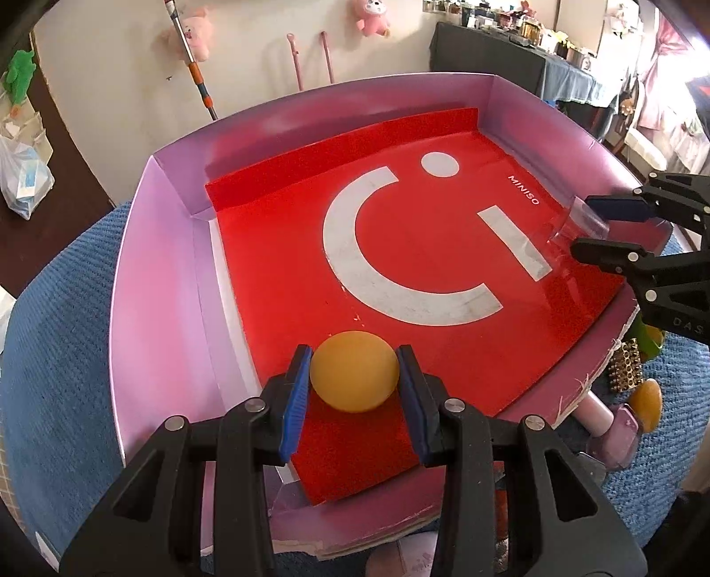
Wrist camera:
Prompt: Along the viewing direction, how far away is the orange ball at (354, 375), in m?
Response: ~0.108 metres.

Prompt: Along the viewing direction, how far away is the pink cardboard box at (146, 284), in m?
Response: ~0.103 metres.

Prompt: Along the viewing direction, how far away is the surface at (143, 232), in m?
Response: ~0.112 metres.

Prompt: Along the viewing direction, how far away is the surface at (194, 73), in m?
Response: ~0.647 metres.

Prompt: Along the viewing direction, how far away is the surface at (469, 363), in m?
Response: ~0.126 metres.

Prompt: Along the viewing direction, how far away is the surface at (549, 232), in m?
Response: ~0.165 metres.

